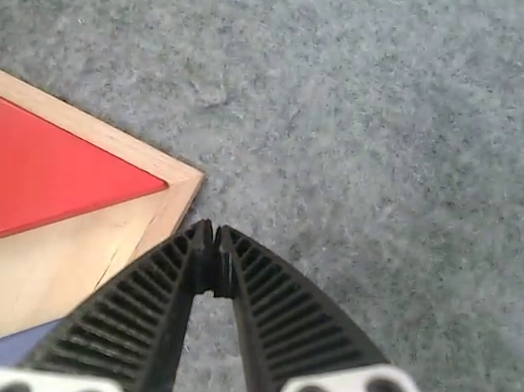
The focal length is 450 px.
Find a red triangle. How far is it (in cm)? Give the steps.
Location: (36, 164)
Edges: (9, 234), (63, 130)
Apparent size = √((63 - 9)² + (234 - 130)²) = 117 px
Physical size ≈ 4.5 cm
Depth = focal length · physical size / apparent size = 450 · 4.5 / 117 = 17.3 cm
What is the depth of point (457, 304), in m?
0.186
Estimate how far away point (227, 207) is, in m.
0.190
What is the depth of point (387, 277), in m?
0.187
